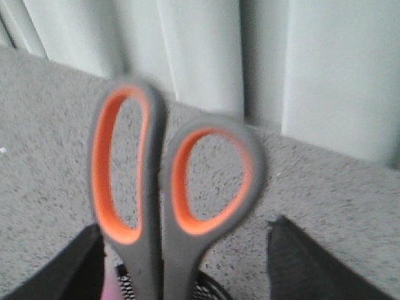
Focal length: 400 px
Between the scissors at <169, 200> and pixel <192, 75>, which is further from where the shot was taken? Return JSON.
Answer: {"result": "pixel <192, 75>"}
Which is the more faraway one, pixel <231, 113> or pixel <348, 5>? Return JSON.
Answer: {"result": "pixel <231, 113>"}
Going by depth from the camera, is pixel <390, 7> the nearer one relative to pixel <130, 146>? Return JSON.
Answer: {"result": true}
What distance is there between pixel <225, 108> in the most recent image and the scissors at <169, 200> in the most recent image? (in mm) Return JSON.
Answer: {"result_mm": 266}
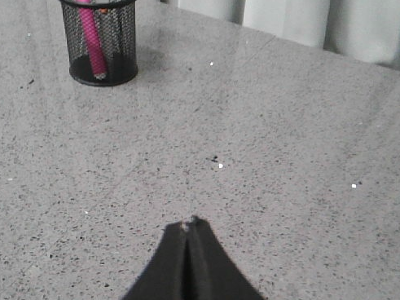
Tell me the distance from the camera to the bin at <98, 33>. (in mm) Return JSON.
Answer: {"result_mm": 444}
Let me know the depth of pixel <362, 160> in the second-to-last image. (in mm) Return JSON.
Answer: {"result_mm": 333}
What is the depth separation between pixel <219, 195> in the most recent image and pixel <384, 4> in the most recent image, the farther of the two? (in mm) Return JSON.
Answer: {"result_mm": 209}
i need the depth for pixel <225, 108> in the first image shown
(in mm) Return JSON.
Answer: {"result_mm": 398}
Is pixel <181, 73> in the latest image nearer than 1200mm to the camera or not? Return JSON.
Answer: {"result": true}
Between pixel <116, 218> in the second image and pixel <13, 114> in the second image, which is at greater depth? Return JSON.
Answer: {"result": "pixel <13, 114> in the second image"}
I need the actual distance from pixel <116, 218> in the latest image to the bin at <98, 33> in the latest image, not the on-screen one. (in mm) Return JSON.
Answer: {"result_mm": 228}
